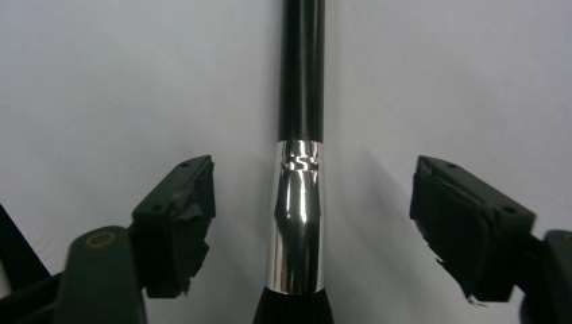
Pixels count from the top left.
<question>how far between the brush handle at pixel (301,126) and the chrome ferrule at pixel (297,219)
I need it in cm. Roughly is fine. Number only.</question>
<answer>3</answer>
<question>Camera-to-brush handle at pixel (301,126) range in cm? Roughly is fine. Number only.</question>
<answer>10</answer>
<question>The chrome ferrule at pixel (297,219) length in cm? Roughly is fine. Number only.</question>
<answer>5</answer>
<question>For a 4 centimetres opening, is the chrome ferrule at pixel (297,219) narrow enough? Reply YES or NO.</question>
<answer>YES</answer>
